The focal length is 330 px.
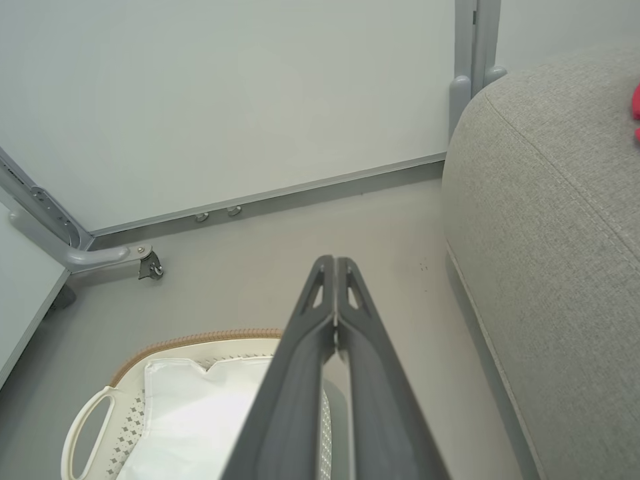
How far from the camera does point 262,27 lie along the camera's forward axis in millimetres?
550

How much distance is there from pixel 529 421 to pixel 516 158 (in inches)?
9.55

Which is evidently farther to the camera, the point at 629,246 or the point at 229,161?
the point at 229,161

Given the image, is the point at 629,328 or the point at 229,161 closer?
the point at 629,328

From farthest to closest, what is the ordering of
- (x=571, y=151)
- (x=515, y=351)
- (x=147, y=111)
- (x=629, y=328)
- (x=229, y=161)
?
(x=229, y=161) > (x=147, y=111) > (x=515, y=351) > (x=571, y=151) > (x=629, y=328)

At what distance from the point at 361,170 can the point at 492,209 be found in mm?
462

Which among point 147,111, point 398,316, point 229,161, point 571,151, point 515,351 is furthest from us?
point 229,161

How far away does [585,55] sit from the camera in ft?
1.056

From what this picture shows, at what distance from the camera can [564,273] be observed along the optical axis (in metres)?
0.227

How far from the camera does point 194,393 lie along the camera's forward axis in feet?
1.554

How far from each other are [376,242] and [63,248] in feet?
2.311

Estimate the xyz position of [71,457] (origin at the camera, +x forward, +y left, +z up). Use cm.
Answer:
(36.6, 28.6, -25.0)

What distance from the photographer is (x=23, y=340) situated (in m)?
0.639

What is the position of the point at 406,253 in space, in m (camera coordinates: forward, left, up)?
(0.647, -0.171, -0.026)

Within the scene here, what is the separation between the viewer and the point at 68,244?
751mm

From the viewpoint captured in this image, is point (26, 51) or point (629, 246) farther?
point (26, 51)

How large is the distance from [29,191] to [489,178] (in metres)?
0.957

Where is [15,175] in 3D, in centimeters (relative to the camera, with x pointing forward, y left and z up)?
(72.7, 69.5, 14.8)

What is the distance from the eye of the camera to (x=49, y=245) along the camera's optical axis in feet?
2.335

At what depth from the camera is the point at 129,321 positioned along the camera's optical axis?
2.349ft

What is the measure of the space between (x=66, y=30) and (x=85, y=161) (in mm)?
269

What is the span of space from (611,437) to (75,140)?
91.2cm

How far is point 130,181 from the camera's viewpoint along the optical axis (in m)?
0.757
